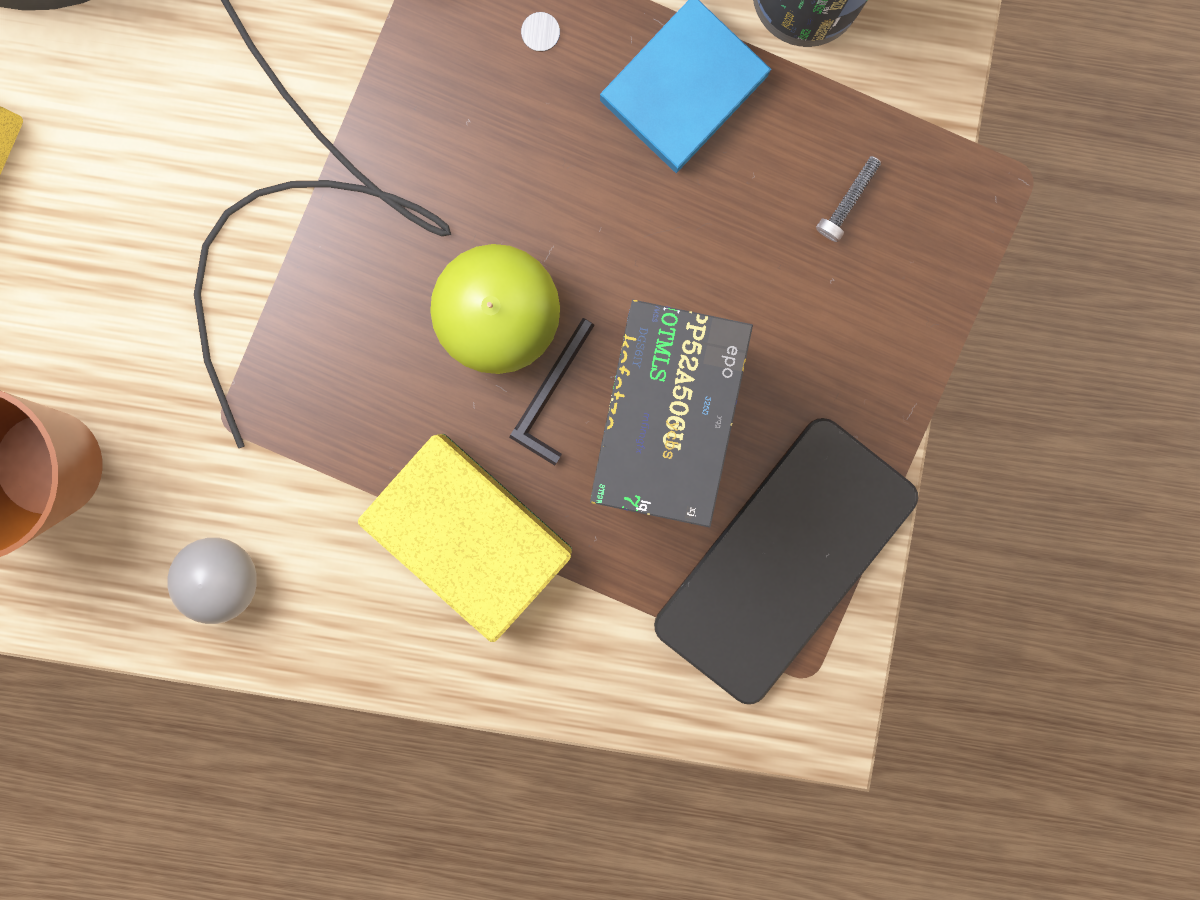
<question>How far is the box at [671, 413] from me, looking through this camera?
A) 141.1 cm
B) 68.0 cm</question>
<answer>B)</answer>
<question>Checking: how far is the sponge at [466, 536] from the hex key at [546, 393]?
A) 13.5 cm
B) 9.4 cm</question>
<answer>B)</answer>
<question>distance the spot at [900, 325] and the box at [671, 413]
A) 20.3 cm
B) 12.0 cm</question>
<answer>A)</answer>
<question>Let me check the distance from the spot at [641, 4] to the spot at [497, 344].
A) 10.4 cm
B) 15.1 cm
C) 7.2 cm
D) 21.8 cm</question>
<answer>D)</answer>
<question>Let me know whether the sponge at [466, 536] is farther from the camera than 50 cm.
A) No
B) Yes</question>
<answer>B)</answer>
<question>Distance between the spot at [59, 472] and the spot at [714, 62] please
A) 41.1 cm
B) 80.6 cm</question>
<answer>A)</answer>
